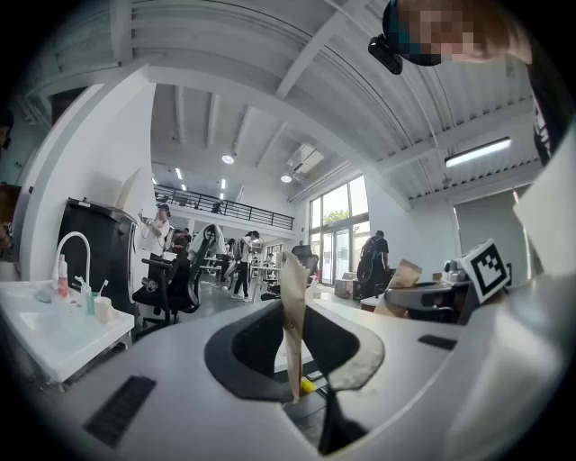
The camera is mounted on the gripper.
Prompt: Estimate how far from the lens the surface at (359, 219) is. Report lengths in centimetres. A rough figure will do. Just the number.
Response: 447

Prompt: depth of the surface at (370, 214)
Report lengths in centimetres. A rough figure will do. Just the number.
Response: 387

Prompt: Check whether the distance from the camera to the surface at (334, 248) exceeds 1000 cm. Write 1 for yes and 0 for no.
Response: 0

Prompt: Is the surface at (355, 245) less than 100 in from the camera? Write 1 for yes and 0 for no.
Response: 0

